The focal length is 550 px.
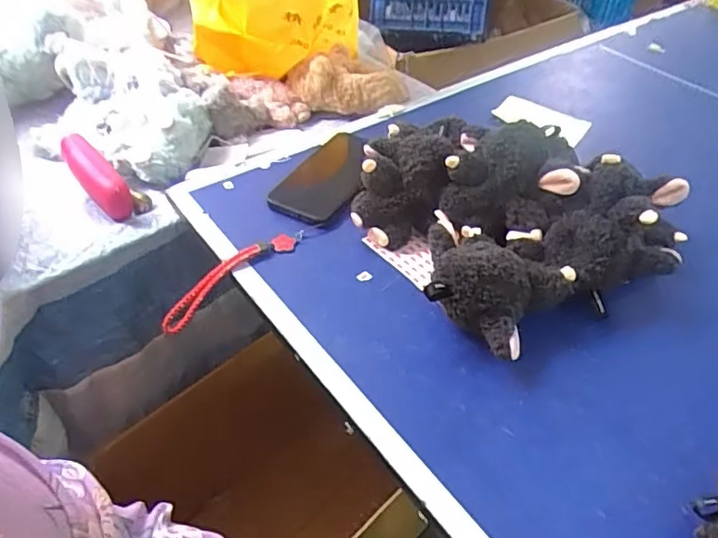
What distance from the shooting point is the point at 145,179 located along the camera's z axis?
2.125 ft

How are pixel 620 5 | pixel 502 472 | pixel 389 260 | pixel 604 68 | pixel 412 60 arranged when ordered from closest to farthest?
pixel 502 472
pixel 389 260
pixel 604 68
pixel 412 60
pixel 620 5

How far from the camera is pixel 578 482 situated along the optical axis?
0.389 m

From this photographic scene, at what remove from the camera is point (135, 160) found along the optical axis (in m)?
0.629

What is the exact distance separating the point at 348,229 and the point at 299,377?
1.288 ft

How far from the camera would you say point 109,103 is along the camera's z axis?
69.2 centimetres

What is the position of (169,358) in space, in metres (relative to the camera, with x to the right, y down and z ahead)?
(-0.243, 0.115, 0.706)

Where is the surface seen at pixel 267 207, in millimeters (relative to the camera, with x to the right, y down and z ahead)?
(-97, -66, 585)

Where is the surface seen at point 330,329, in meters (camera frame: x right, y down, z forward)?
(-0.025, 0.053, 0.484)

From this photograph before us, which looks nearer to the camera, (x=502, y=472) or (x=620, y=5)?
(x=502, y=472)

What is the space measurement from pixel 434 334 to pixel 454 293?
0.051 metres

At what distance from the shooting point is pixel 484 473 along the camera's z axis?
15.53 inches

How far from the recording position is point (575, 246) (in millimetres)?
485

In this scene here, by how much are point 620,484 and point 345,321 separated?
0.806 feet

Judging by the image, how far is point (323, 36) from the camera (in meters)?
0.791

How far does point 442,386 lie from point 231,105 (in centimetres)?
45.5

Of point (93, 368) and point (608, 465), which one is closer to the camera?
point (608, 465)

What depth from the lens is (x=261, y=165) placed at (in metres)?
0.655

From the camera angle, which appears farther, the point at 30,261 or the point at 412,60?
the point at 412,60

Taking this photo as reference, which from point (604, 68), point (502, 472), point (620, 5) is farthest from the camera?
point (620, 5)

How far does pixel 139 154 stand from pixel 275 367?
0.400 meters

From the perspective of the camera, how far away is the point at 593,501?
380mm

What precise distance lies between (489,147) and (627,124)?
0.390 meters
